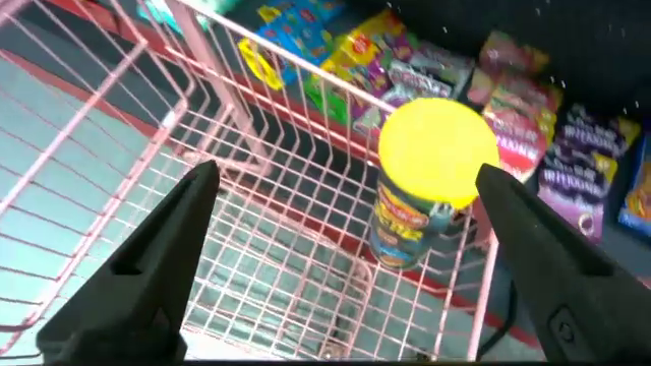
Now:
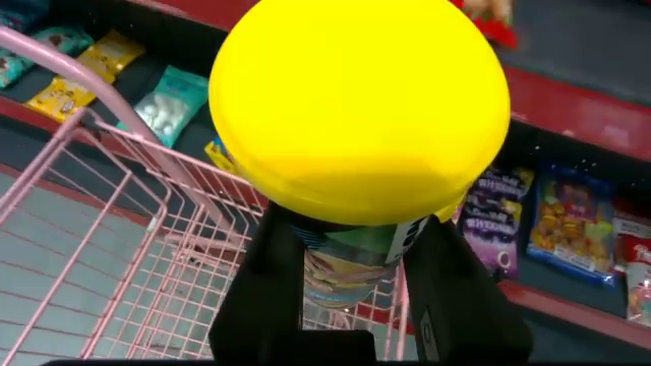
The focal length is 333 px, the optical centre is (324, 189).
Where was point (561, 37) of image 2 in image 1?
out of view
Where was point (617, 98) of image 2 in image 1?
out of view
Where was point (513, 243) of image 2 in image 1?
[600, 206]
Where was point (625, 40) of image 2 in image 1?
out of view
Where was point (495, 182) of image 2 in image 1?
[587, 132]
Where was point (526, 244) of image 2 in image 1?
[618, 210]
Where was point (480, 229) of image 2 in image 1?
[561, 184]
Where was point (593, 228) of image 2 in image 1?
out of view
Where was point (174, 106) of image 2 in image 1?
out of view
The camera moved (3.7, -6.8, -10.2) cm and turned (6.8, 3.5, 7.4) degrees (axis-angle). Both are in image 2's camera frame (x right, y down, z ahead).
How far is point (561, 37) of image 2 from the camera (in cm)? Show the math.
Same point in image 1: out of view, so can't triangulate
Depth by eye ≈ 31.1 cm
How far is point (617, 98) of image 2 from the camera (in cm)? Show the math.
Same point in image 1: out of view, so can't triangulate
Depth by eye ≈ 27.9 cm
